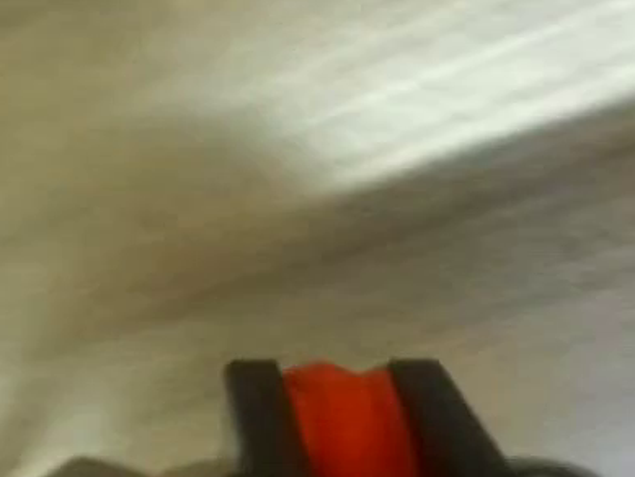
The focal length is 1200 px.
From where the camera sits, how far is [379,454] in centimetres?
14.7

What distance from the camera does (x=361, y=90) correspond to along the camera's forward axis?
0.22m

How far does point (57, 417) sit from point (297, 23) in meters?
0.13

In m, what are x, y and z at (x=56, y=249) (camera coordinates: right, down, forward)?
(-0.055, 0.002, 0.248)

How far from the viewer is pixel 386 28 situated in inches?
8.45

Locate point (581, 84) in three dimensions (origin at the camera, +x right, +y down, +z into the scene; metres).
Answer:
(0.046, -0.027, 0.226)

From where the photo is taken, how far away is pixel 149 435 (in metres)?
0.30

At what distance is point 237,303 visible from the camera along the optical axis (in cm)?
26.3

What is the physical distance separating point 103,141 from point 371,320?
0.251 feet

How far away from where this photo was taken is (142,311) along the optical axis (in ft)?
0.86

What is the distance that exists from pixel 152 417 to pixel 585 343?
0.10 meters

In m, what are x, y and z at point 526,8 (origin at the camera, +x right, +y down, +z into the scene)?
(0.035, -0.039, 0.214)

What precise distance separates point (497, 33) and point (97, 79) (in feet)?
0.23

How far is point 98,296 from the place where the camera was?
10.19 inches

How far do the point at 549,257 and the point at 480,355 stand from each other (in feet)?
0.11

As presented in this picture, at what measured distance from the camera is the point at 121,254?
25.0 centimetres

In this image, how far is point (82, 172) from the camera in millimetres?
233
